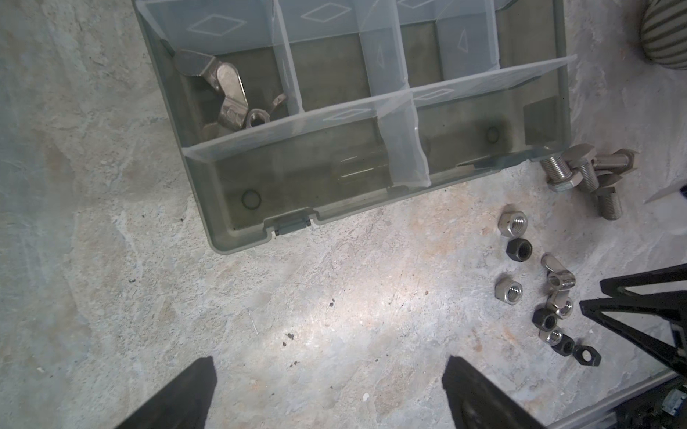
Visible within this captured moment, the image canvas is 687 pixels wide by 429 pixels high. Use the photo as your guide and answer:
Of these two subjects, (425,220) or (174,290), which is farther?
(425,220)

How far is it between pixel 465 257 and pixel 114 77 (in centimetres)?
33.3

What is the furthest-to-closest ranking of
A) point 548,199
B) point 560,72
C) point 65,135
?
point 548,199 → point 560,72 → point 65,135

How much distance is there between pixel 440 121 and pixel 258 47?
0.169m

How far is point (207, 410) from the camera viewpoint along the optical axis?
0.264ft

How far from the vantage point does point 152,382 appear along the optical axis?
18.6 centimetres

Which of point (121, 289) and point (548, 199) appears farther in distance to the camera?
point (548, 199)

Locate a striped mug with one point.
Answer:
[673, 32]

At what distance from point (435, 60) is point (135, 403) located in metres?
0.376

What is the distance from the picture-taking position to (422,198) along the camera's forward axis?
0.245 meters

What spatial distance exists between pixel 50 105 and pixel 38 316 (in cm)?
14.0

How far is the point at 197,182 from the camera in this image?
152 mm

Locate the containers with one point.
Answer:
[294, 125]

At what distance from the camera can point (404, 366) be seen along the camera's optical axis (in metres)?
0.253

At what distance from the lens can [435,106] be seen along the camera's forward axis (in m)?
0.240

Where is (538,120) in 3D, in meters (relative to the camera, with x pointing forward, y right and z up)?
(0.239, 0.176, 0.079)

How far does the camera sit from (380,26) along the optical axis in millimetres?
179

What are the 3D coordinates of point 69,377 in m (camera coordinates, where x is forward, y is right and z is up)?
(0.170, -0.208, -0.116)

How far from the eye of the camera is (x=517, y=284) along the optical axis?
27.3 cm
